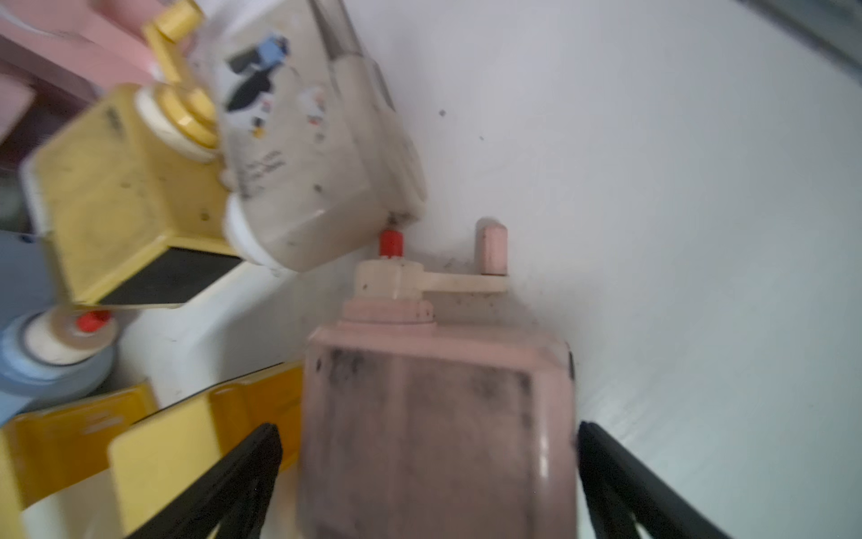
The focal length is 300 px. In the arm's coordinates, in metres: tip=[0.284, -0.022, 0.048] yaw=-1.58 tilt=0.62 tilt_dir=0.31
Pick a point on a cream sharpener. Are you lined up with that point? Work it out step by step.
Cream sharpener: at (298, 162)
Going straight down, the gripper lands at: (449, 402)
Gap right in the picture ≈ -0.046 m
Gap up in the picture ≈ 0.086 m
Picture right, in the arm's axes = (cos(yaw), sin(yaw)) = (cos(-1.58), sin(-1.58)) = (-0.009, -1.000)
Picture up, in the arm's axes = (-sin(yaw), cos(yaw)) = (1.000, -0.009)
Move = gap right × picture right + gap up × picture up = -0.046 × (-0.009, -1.000) + 0.086 × (1.000, -0.009) = (0.086, 0.045) m
New position = tip + move = (0.284, -0.022) + (0.086, 0.045) = (0.370, 0.023) m
Length of the move = √(0.086² + 0.045²) = 0.097 m
Lined up (within 0.02 m)? 0.097 ≥ 0.02, so no
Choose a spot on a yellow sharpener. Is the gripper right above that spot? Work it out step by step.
Yellow sharpener: at (121, 196)
Going straight down, the gripper lands at: (449, 402)
Gap right in the picture ≈ -0.123 m
Gap up in the picture ≈ 0.078 m
Picture right, in the arm's axes = (cos(yaw), sin(yaw)) = (cos(-1.58), sin(-1.58)) = (-0.009, -1.000)
Picture up, in the arm's axes = (-sin(yaw), cos(yaw)) = (1.000, -0.009)
Move = gap right × picture right + gap up × picture up = -0.123 × (-0.009, -1.000) + 0.078 × (1.000, -0.009) = (0.079, 0.122) m
New position = tip + move = (0.284, -0.022) + (0.079, 0.122) = (0.363, 0.100) m
Length of the move = √(0.079² + 0.122²) = 0.145 m
Lined up (within 0.02 m)? 0.145 ≥ 0.02, so no
